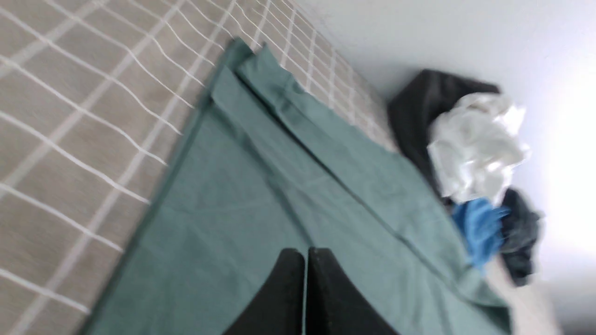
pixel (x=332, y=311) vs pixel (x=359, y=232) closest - Pixel (x=332, y=311)
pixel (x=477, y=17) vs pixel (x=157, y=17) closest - Pixel (x=157, y=17)
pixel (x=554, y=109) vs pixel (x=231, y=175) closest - Pixel (x=231, y=175)
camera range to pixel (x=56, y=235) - 216 mm
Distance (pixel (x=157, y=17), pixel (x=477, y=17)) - 567 mm
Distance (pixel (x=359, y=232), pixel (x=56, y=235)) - 312 mm
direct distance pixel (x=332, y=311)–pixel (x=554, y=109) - 883 mm
